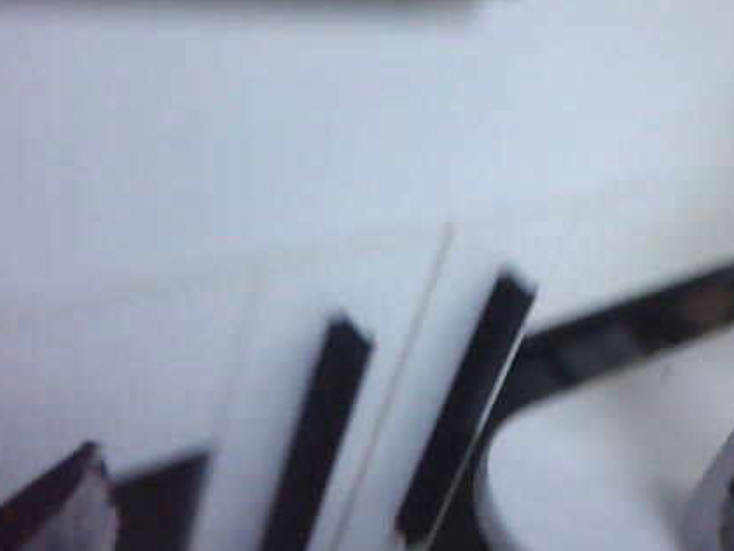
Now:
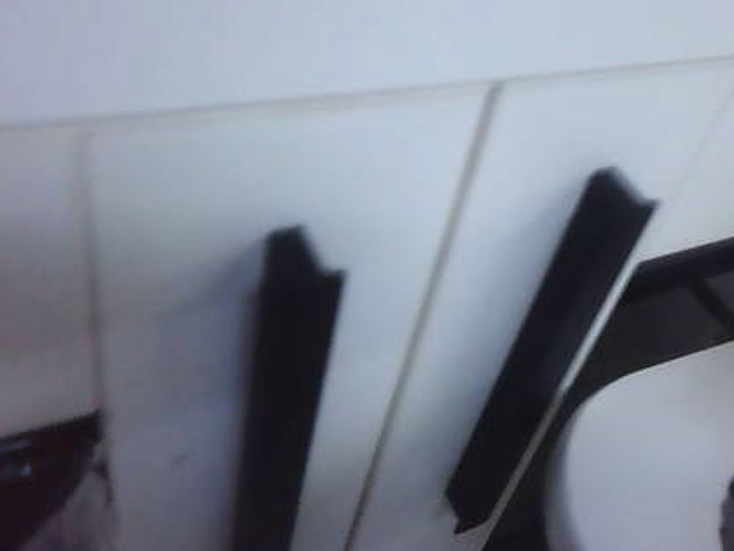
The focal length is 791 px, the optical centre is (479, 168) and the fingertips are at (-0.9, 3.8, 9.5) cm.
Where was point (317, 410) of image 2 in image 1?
[338, 444]
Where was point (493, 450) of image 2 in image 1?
[434, 479]
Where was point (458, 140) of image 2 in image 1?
[430, 254]
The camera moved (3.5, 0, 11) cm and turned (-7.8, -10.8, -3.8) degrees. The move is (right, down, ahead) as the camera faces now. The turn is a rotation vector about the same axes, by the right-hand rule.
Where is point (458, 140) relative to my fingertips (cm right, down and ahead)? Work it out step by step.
In image 1: (430, 254)
Lens distortion: small
Corrected for the turn = (430, 254) rotated by (7.8, 10.8, 3.8) degrees = (578, 147)
Disparity in x = 578 − 458 = 120 px
Pixels from centre = 578 − 479 = 99 px
Depth = (focal length × move right − pixels from centre × move ahead) / disparity = (791 × 3.5 − 99 × 11) / 120 = (2768.5 − 1089) / 120 = 1679.5 / 120 = 14.0 cm
Right of the camera = (x − centre x) × depth / focal length = (458 − 479) × 14.0 / 791 = -0.4 cm
Down from the camera = (y − centre y) × depth / focal length = (140 − 168) × 14.0 / 791 = -0.5 cm
Offset = (right, down, depth) − fingertips = (-0.4, -0.5, 14.0) − (-0.9, 3.8, 9.5) = (0.5, -4.3, 4.5) cm
Between the fingers? no
